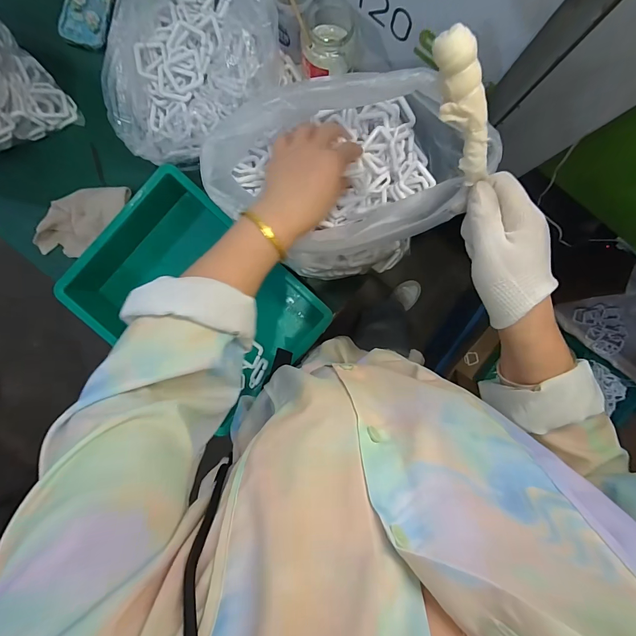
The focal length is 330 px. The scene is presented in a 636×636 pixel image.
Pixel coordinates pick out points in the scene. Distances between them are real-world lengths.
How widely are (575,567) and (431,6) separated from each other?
54.0 cm

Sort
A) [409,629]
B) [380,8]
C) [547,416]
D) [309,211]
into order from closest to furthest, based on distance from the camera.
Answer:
[409,629], [547,416], [309,211], [380,8]

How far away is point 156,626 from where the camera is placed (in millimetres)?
144

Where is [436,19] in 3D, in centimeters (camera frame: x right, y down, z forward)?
(14.2, -35.8, 40.1)

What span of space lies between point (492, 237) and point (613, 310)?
1201 mm

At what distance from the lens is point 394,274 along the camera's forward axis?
1.34 meters

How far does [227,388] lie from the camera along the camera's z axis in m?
0.33

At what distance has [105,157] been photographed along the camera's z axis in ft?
1.90

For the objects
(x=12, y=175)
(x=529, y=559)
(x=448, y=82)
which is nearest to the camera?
(x=529, y=559)

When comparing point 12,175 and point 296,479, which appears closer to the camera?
point 296,479

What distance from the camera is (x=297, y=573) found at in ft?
0.52

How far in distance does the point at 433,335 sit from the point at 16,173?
127.3 cm

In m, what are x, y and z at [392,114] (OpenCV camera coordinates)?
(0.095, -0.258, 0.426)

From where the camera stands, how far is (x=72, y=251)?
0.59 metres

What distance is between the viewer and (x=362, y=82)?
332 millimetres

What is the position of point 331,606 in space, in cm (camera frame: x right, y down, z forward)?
(0.6, 12.8, 14.9)

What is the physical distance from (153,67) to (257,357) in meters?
0.46

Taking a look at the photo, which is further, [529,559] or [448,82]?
[448,82]

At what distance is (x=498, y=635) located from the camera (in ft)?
0.44

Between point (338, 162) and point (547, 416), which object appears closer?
point (547, 416)

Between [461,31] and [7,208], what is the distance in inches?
29.92

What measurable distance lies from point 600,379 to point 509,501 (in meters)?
1.54

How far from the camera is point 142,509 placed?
0.19 metres
